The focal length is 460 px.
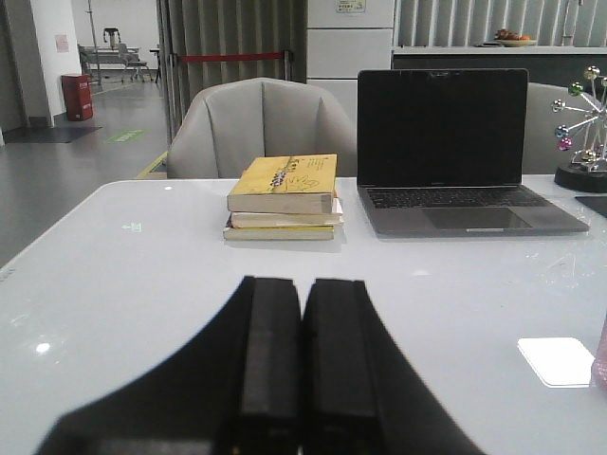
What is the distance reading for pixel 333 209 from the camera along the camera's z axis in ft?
2.126

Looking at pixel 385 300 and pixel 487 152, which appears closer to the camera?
pixel 385 300

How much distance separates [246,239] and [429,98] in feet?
1.355

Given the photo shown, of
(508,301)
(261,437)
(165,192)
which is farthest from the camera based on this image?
(165,192)

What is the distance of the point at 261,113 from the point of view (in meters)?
1.186

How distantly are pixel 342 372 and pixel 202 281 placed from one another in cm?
47.8

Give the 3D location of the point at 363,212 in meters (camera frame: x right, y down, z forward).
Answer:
(0.095, 0.010, 0.740)

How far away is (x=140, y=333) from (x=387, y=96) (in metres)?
0.561

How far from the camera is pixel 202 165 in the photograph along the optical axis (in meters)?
1.096

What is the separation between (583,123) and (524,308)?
1.701ft

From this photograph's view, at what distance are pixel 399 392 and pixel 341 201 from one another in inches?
28.16

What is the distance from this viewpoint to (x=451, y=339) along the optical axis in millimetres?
432

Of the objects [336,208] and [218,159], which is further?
[218,159]

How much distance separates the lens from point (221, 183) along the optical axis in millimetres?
882

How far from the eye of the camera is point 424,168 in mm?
832

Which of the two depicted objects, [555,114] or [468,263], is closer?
[468,263]

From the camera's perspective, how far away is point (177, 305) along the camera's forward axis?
1.601 ft

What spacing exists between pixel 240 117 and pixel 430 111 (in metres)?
0.515

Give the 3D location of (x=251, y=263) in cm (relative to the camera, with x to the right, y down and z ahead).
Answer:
(-6.5, 7.1, 57.9)

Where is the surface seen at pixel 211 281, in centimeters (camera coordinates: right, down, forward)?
(-10.6, 8.6, 53.7)

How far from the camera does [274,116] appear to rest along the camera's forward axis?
1.186 meters

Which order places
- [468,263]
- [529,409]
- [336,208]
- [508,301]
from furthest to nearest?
[336,208] → [468,263] → [508,301] → [529,409]

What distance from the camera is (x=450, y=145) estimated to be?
0.827m
